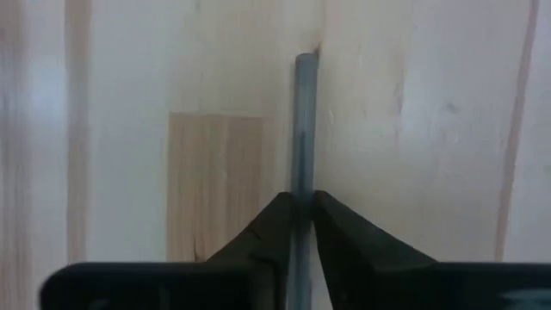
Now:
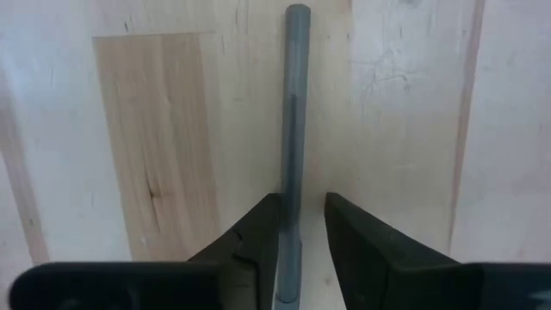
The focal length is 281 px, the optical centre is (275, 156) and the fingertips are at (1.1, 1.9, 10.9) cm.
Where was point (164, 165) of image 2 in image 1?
[213, 233]
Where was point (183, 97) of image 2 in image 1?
[240, 172]
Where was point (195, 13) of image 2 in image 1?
[261, 102]
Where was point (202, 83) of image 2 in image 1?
[260, 161]
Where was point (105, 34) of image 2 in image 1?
[181, 109]
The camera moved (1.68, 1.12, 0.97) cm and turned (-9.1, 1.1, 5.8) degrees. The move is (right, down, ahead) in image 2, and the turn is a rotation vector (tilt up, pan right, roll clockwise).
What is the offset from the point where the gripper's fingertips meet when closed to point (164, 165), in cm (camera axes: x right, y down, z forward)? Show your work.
In image 1: (213, 233)
Lens distortion: small
Without the rotation = (213, 233) rotated by (9.1, -1.1, -5.8) degrees = (215, 193)
Shift in x = 215 - 164 = 51 px
Pixels from centre = 215 - 275 = -60 px
Depth = (focal length * move right - pixels from centre * move ahead) / shift = (281 * 1.68 - (-60) * 0.97) / 51 = (472.08 - (-58.2)) / 51 = 530.28 / 51 = 10.4 cm
Right of the camera = (x - centre x) * depth / focal length = (164 - 275) * 10.4 / 281 = -4.1 cm
Down from the camera = (y - centre y) * depth / focal length = (165 - 156) * 10.4 / 281 = 0.3 cm
From the fingertips = (right, down, depth) - fingertips = (-4.1, 0.3, 10.4) - (1.1, 1.9, 10.9) = (-5.2, -1.6, -0.5) cm
If I closed now, would that point be between the fingertips? no
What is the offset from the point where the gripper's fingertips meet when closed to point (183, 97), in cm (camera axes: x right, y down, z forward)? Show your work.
In image 1: (240, 172)
Lens distortion: small
Without the rotation = (240, 172) rotated by (9.1, -1.1, -5.8) degrees = (234, 131)
Shift in x = 234 - 183 = 51 px
Pixels from centre = 234 - 275 = -41 px
Depth = (focal length * move right - pixels from centre * move ahead) / shift = (281 * 1.68 - (-41) * 0.97) / 51 = (472.08 - (-39.77)) / 51 = 511.85 / 51 = 10.0 cm
Right of the camera = (x - centre x) * depth / focal length = (183 - 275) * 10.0 / 281 = -3.3 cm
Down from the camera = (y - centre y) * depth / focal length = (97 - 156) * 10.0 / 281 = -2.1 cm
From the fingertips = (right, down, depth) - fingertips = (-3.3, -2.1, 10.0) - (1.1, 1.9, 10.9) = (-4.4, -4.0, -0.9) cm
If I closed now, would that point be between the fingertips? no
